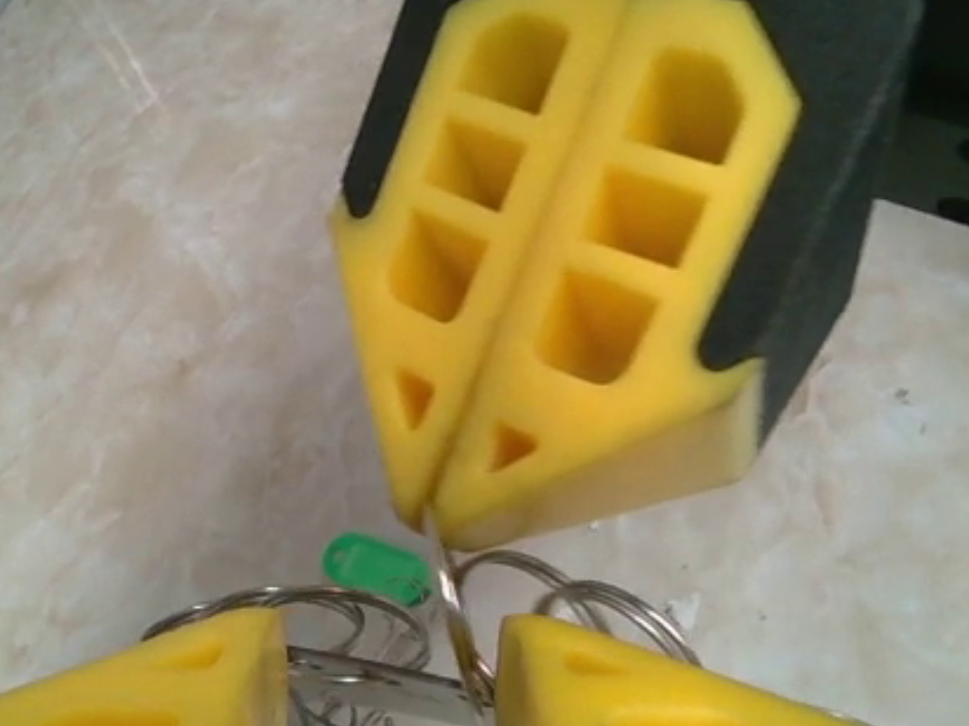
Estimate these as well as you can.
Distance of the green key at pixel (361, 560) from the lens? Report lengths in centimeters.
Somewhere near 37.9 cm.
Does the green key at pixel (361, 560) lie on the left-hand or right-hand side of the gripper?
Should be left.
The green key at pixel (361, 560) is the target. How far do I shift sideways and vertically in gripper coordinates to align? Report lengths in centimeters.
It's 1.2 cm to the left and 18.2 cm down.
